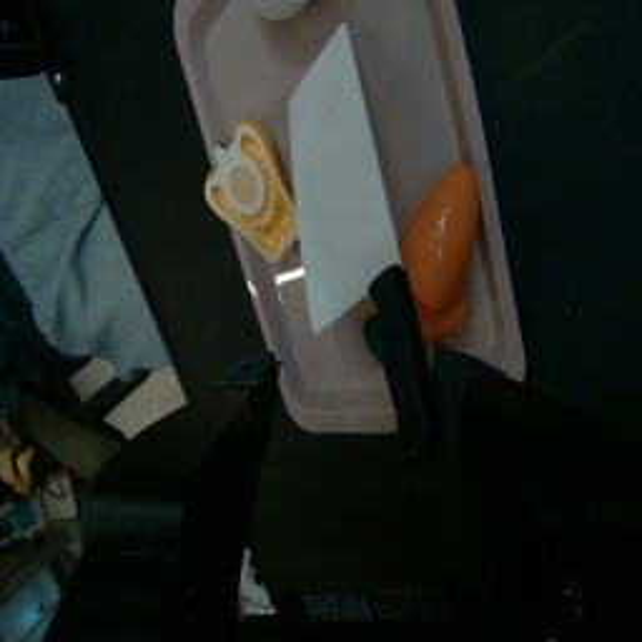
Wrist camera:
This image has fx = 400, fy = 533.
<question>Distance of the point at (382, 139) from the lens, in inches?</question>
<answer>8.1</answer>
